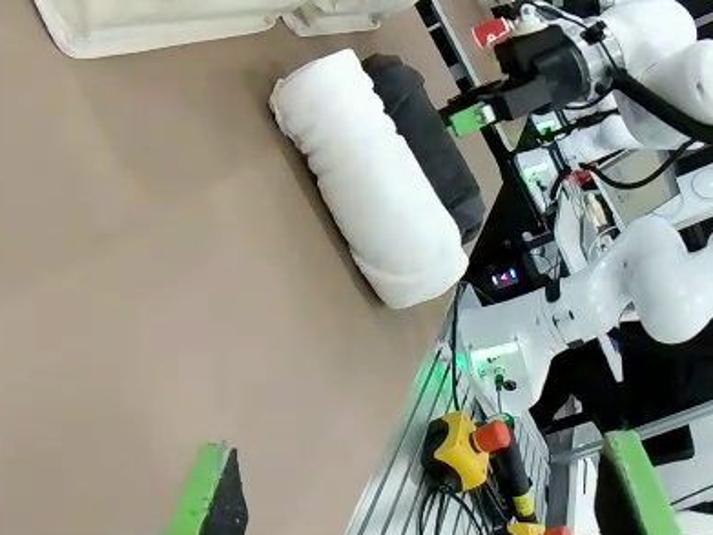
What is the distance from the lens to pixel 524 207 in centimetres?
210.8

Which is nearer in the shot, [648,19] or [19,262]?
[19,262]

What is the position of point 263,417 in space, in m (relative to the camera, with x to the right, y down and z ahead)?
(-0.054, 0.086, 0.371)

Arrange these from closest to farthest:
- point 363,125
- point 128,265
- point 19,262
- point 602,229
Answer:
point 19,262, point 128,265, point 363,125, point 602,229

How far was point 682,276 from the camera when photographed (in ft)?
2.872

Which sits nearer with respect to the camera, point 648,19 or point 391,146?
point 391,146

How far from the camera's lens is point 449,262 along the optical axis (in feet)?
1.694

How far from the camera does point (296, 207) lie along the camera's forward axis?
0.495 metres

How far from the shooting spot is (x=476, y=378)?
1.031 meters

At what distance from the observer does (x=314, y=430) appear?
0.407m

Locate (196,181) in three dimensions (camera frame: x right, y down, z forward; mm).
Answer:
(-100, -53, 400)

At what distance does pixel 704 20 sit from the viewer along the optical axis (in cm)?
376.0

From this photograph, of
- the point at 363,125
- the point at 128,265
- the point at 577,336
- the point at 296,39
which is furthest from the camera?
the point at 577,336

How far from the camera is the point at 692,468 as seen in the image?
274.9cm

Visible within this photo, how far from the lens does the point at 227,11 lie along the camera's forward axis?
423 mm

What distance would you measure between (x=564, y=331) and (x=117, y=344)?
0.833 meters

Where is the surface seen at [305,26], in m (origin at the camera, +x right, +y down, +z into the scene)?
(-0.053, -0.237, 0.621)

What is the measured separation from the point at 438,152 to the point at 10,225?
461 millimetres

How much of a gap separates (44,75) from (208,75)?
0.155m

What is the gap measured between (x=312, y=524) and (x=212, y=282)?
15.3cm

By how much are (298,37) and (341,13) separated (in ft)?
0.190

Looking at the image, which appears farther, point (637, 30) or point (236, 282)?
point (637, 30)

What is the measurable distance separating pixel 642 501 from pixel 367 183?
0.392 meters
